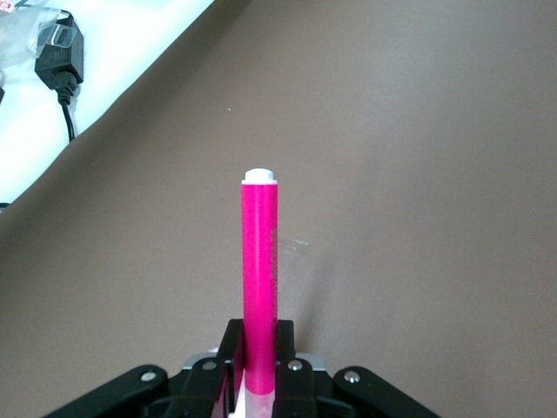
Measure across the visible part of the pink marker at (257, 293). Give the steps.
Real span: about 1.4 cm
Edge pixels: (244, 293), (277, 293)
Apparent span = 277 - 244 = 33 px
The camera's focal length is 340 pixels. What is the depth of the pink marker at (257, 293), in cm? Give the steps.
Depth = focal length * real span / apparent span = 340 * 1.4 / 33 = 14.4 cm
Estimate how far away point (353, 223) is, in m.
0.310
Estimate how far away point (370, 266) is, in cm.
28.9
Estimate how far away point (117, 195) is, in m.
0.343
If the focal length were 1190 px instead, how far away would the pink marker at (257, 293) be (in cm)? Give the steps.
Depth = focal length * real span / apparent span = 1190 * 1.4 / 33 = 50.5 cm
